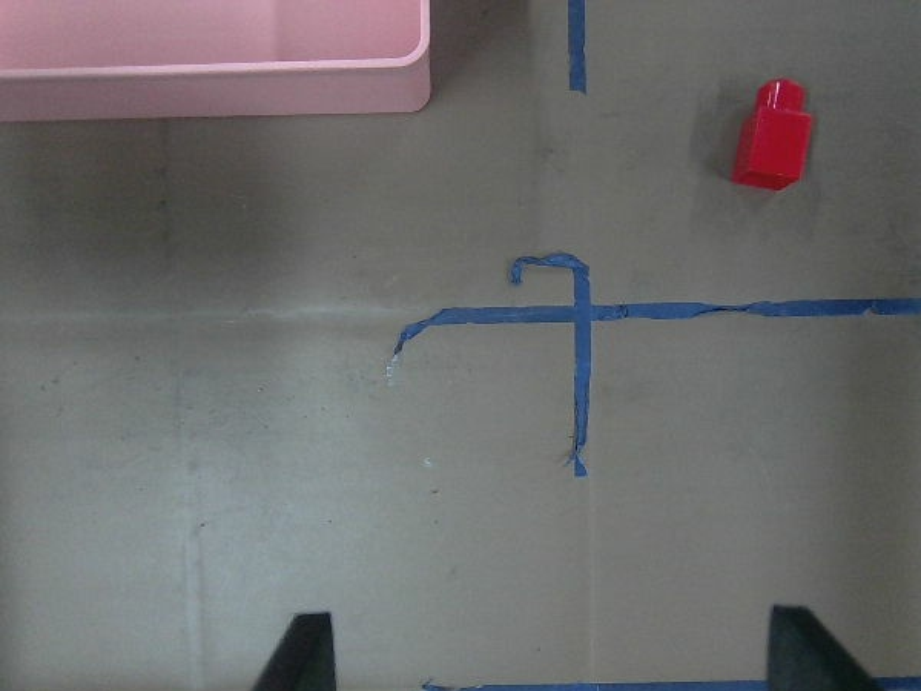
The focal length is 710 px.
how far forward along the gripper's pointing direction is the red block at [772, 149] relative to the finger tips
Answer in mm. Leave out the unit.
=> 265
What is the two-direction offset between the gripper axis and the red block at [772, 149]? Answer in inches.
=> 5.7 to the right, 6.1 up
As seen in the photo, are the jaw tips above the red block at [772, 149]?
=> no
